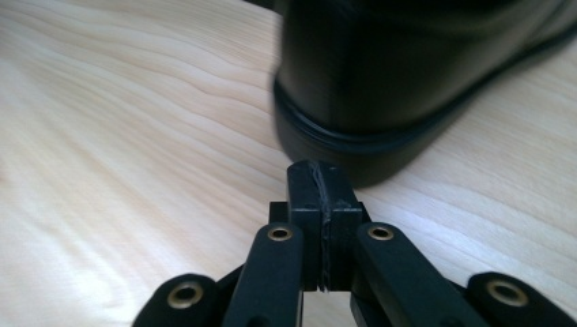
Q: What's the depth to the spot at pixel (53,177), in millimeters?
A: In camera coordinates, the spot at pixel (53,177) has a depth of 161 millimeters.
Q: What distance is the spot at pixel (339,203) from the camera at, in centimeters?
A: The spot at pixel (339,203) sits 7.9 centimeters from the camera.
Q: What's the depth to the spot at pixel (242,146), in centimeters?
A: The depth of the spot at pixel (242,146) is 15.7 centimeters.
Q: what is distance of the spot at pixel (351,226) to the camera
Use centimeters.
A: From the lens, the spot at pixel (351,226) is about 7.8 centimeters away.
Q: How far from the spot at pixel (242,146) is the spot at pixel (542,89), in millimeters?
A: The straight-line distance between the spot at pixel (542,89) and the spot at pixel (242,146) is 159 millimeters.
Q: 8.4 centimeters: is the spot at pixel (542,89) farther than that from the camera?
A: Yes.
